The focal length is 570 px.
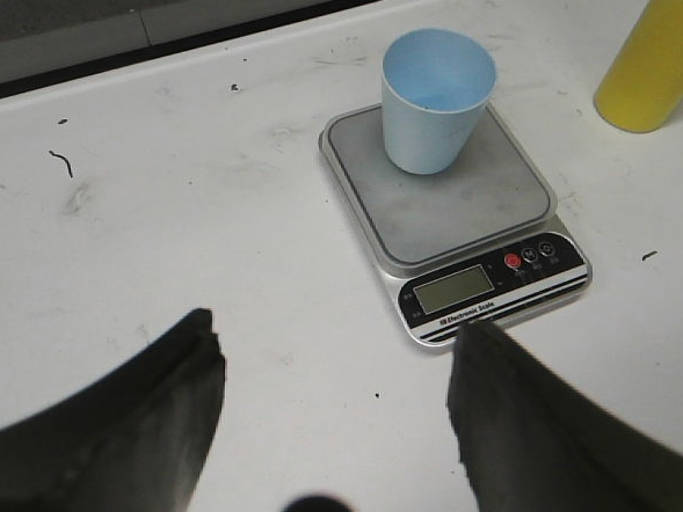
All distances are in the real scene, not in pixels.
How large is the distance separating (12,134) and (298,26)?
274mm

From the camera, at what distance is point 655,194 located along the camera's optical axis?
18.56 inches

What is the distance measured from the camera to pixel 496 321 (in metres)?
0.398

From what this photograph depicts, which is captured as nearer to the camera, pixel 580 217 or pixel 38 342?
pixel 38 342

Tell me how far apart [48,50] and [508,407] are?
521 mm

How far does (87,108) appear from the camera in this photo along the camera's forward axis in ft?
1.620

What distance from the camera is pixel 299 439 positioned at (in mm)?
370

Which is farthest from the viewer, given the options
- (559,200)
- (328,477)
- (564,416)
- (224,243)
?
(559,200)

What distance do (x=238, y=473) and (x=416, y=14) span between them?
1.489ft

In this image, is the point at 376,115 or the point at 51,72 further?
the point at 51,72

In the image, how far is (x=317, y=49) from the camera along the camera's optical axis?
53.8cm

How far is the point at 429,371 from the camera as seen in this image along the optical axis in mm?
393

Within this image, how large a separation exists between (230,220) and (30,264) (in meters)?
0.145

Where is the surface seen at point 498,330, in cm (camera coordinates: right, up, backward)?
(3.0, -1.4, -10.8)

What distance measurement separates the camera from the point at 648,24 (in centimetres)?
42.9

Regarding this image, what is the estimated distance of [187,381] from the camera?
0.098 m

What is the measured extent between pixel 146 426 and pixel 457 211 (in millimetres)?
353

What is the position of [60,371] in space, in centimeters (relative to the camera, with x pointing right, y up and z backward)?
(-18.5, -7.6, -38.6)

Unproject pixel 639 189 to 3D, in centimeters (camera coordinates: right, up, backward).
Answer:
(24.9, 5.6, -47.3)

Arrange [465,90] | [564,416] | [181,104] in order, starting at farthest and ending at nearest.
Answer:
[181,104] > [465,90] > [564,416]

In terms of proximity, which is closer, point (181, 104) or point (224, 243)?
point (224, 243)

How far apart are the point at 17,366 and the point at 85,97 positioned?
0.240 m

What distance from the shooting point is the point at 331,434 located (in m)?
0.372
